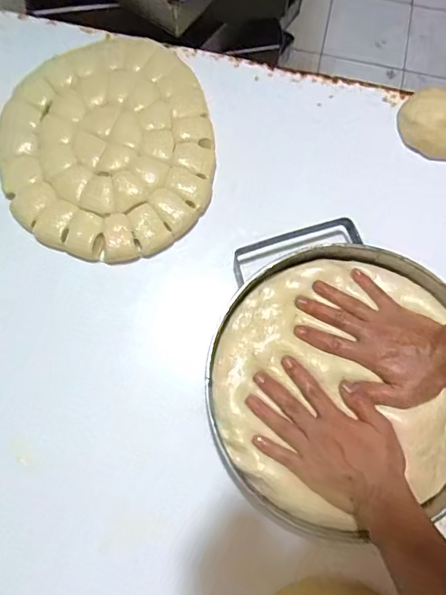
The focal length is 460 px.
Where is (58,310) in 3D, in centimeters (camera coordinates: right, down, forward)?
(-23.4, 1.9, 64.9)

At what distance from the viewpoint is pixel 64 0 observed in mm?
661

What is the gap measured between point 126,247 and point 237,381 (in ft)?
0.71

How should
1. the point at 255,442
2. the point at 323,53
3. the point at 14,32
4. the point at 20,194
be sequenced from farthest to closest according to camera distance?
the point at 323,53
the point at 14,32
the point at 20,194
the point at 255,442

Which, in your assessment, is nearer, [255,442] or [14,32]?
[255,442]

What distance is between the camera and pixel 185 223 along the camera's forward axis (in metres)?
0.59

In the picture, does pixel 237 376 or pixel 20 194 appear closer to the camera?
pixel 237 376

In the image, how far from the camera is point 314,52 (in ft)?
5.38

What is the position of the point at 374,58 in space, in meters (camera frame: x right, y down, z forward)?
(0.549, -0.868, 1.652)

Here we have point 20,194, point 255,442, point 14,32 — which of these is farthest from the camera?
point 14,32

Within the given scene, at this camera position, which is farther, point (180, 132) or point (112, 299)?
point (112, 299)

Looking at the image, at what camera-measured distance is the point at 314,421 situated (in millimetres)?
515

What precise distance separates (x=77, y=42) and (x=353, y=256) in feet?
1.65

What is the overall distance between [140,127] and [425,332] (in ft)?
1.46

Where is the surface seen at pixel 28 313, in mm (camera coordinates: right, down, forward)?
(-266, 22, 625)

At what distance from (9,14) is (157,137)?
1.008 feet

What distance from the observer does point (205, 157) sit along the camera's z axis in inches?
24.08

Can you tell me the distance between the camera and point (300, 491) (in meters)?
0.50

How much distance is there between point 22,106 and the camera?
62.0 centimetres

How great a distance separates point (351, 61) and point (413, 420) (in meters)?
1.54

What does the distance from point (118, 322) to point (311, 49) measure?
1.41 m

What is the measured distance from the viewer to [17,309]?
2.024 ft

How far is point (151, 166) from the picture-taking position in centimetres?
60.0
